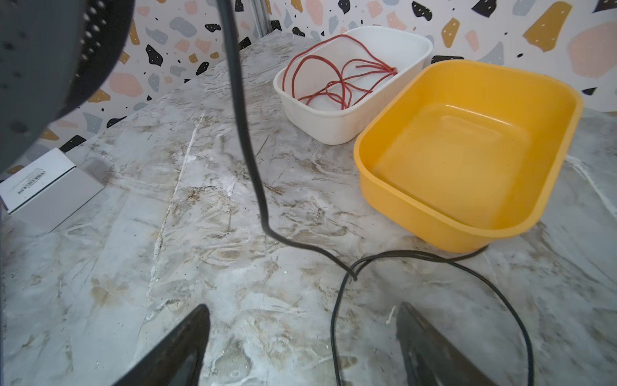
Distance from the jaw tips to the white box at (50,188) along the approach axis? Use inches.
8.6 in
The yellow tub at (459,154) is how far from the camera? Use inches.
11.3 in
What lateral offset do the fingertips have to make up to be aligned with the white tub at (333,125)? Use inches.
1.7 in to the right
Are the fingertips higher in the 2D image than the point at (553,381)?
yes
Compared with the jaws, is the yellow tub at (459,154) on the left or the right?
right
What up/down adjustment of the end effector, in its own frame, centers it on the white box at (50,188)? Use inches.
1.9 in down
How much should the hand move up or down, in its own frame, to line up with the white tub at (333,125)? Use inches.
1.2 in up
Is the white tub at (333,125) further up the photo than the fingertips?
yes
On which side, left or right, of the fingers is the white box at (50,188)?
left
